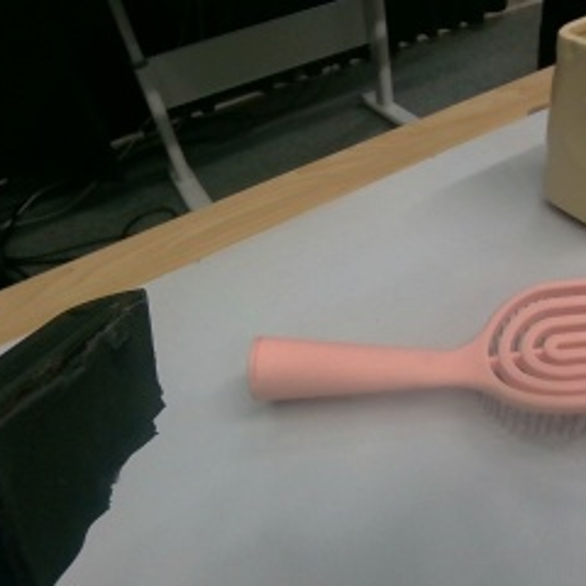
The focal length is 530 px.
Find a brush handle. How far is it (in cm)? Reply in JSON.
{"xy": [299, 369], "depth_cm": 24.1}
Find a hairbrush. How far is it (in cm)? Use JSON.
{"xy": [577, 347], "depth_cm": 23.2}
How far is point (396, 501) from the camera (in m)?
0.22
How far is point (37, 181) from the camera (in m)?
1.79
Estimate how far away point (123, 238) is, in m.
1.53
